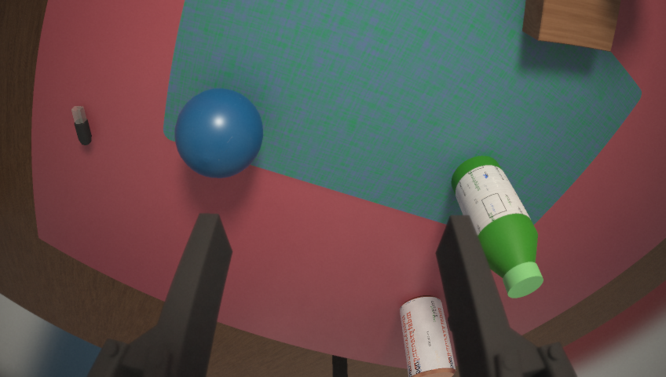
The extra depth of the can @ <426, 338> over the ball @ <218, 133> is 7.9 inches.
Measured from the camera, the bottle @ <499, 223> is 9.0 inches away.
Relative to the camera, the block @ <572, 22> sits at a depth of 6.8 inches.
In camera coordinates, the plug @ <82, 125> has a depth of 9.5 inches.
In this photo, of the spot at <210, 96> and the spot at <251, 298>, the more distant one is the spot at <251, 298>.
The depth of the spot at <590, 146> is 10.9 inches.
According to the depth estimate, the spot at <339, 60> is 9.0 inches from the camera.
